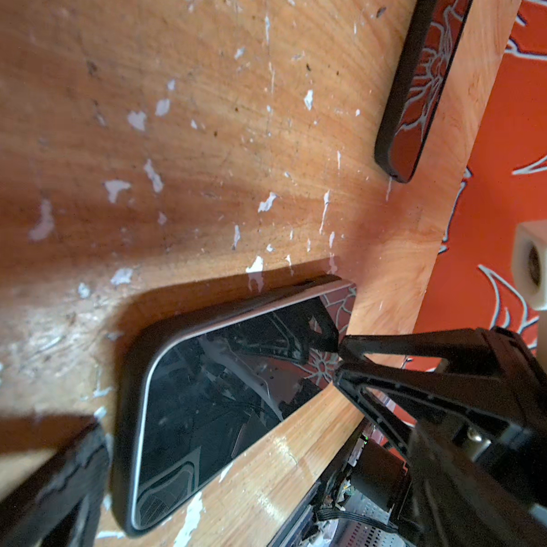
Say how far the tool tip is from the phone at x=226, y=365. Tell me briefly. Around 29 millimetres to the phone at x=226, y=365.
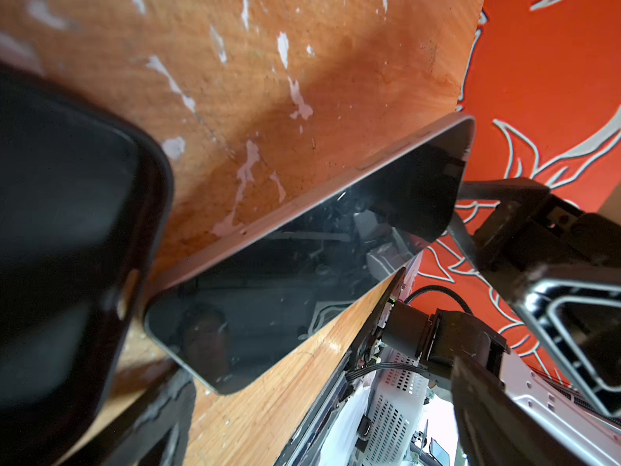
Say how far the tool tip is from the phone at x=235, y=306. Tell me briefly. Around 37 millimetres to the phone.
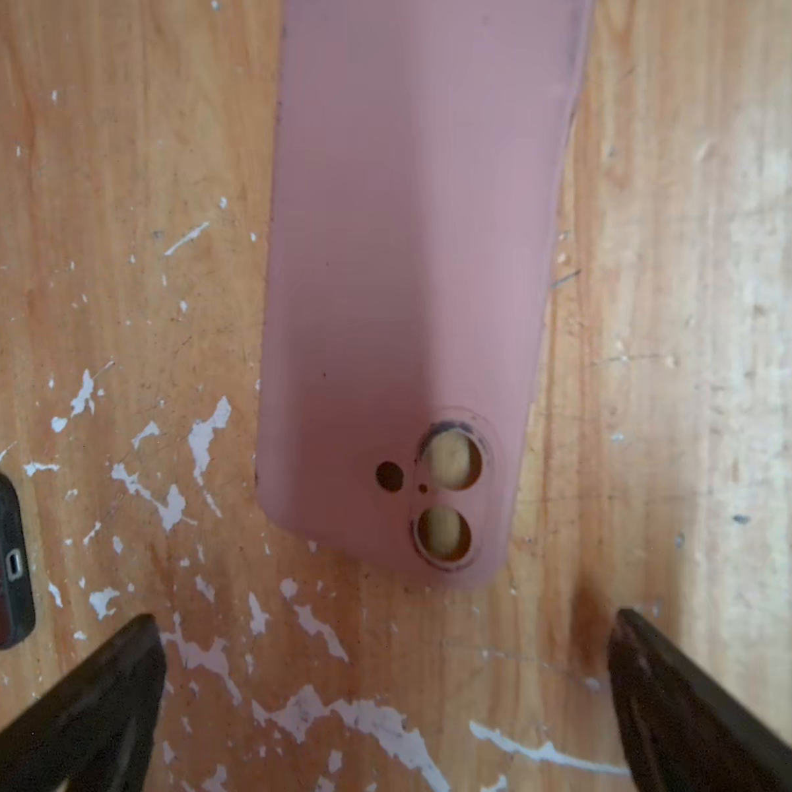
Say how far the tool tip is from the salmon phone case at x=428, y=92. Tell me briefly. Around 121 millimetres to the salmon phone case at x=428, y=92.
